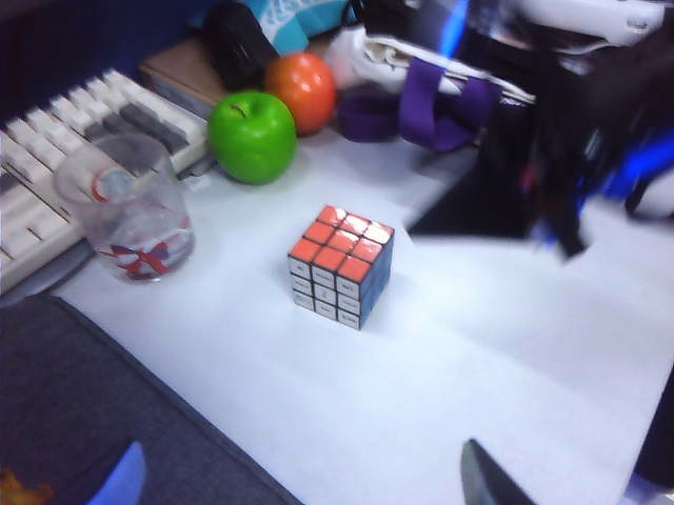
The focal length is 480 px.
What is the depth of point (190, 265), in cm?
40.2
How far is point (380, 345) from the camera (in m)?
0.35
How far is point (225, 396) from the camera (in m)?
0.33
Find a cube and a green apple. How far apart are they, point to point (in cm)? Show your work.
Cube: pixel (340, 258), depth ≈ 32.8 cm
Green apple: pixel (251, 125), depth ≈ 42.0 cm
Difference in the image plane ≈ 14.1 cm
Depth difference = 42.0 − 32.8 = 9.2 cm
Straight-line distance = √(difference in the image plane² + depth difference²) = √(14.1² + 9.2²) = 16.8 cm
